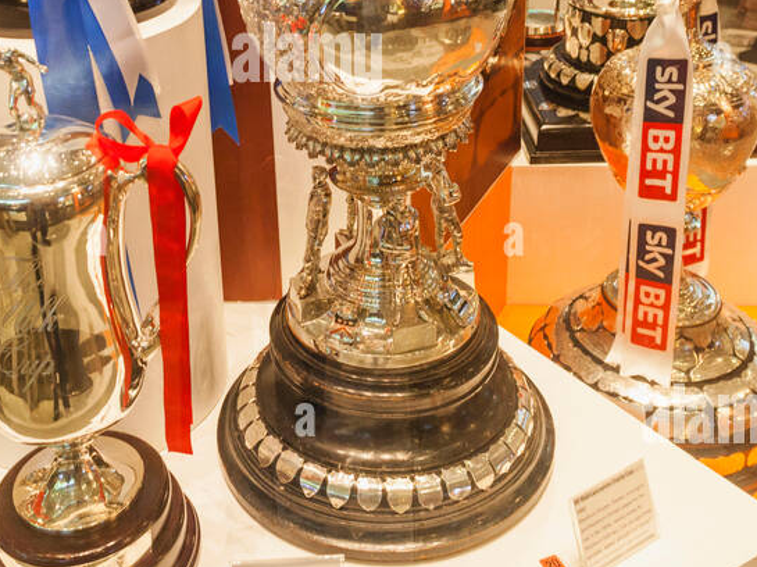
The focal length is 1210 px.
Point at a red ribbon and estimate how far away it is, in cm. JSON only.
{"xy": [167, 253], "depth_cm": 113.1}
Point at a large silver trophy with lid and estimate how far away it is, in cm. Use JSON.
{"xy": [377, 141], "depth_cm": 120.2}
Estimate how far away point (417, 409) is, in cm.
128.8
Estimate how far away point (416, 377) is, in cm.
129.4
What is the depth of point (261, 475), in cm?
131.6
